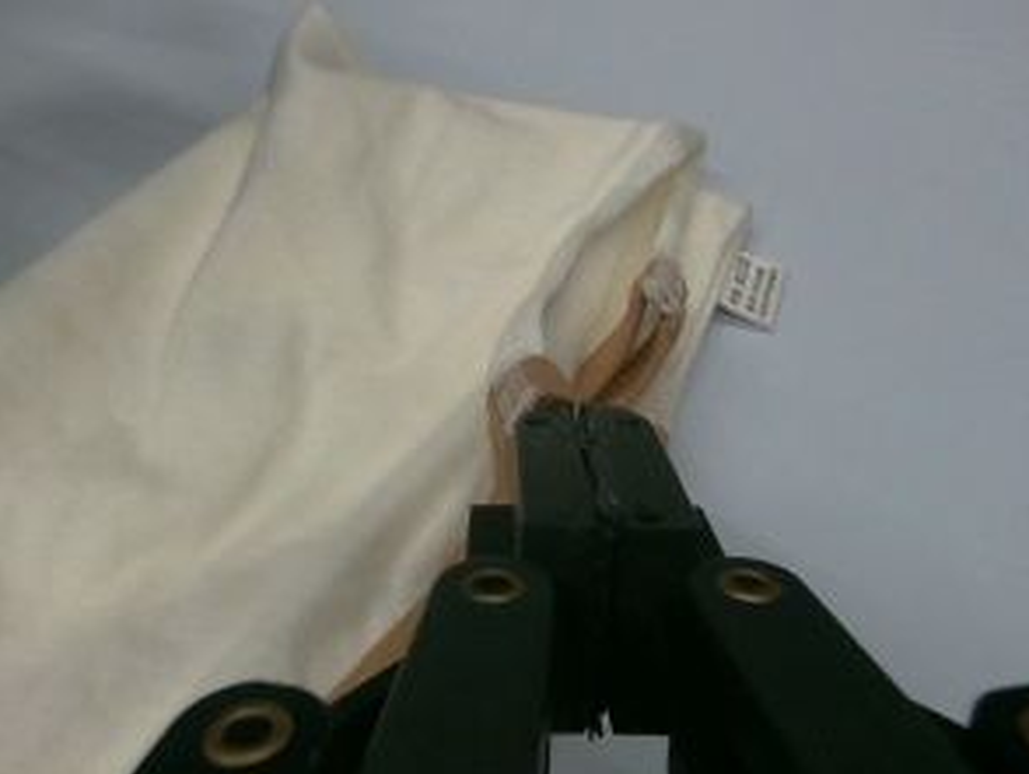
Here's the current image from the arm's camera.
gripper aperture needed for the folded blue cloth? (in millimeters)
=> Folded blue cloth not visible.
Give your best guess for how wide the small white label is. (in millimeters)
=> 13 millimetres.
